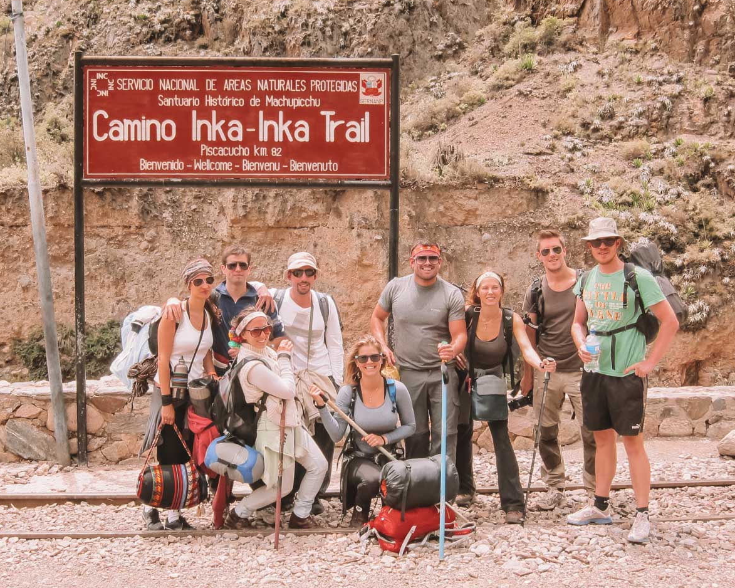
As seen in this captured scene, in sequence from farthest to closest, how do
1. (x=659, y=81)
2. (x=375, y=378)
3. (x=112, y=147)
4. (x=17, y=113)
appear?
(x=17, y=113) > (x=659, y=81) > (x=112, y=147) > (x=375, y=378)

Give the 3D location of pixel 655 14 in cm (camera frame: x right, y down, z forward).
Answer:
(810, -788, 2229)

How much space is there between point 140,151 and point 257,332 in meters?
3.38

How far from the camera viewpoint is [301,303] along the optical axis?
18.9 feet

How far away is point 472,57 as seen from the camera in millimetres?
24374

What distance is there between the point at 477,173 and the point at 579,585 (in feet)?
35.9

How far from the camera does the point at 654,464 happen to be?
24.2 feet

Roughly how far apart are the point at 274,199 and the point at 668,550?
35.5ft

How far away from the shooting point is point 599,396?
5.29m

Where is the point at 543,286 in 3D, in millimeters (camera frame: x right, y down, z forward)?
(1321, -54, 5922)

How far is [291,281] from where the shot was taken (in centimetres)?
580

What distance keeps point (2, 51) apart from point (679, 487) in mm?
29428

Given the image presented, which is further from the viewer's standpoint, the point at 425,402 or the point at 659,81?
the point at 659,81

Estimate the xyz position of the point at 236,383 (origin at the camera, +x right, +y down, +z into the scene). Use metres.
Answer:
(-0.86, 0.59, 5.15)

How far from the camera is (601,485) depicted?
548 cm

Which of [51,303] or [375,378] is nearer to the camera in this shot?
[375,378]

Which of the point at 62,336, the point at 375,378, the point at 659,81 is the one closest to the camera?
the point at 375,378

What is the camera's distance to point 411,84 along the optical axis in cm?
2398

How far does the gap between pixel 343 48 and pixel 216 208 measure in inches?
429

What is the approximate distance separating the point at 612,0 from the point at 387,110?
18.3 m

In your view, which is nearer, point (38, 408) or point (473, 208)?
point (38, 408)

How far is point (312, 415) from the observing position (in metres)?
5.40

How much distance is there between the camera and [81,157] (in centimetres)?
763
